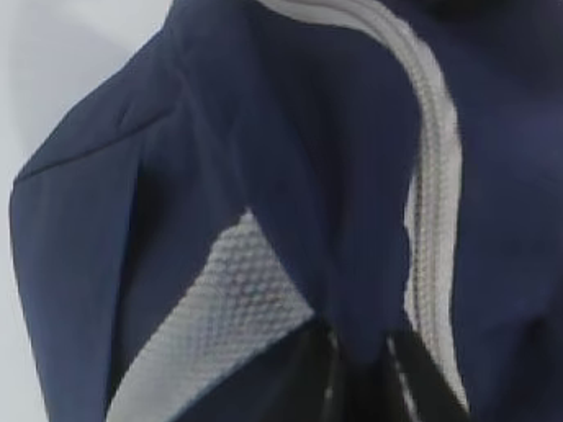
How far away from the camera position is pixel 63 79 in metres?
0.382

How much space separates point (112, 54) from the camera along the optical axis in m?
0.383

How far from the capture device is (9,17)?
387 mm

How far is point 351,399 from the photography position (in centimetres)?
9.9

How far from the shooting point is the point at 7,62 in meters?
0.384

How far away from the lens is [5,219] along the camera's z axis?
1.227 feet

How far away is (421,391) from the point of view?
0.313ft

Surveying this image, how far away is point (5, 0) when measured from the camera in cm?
38.9
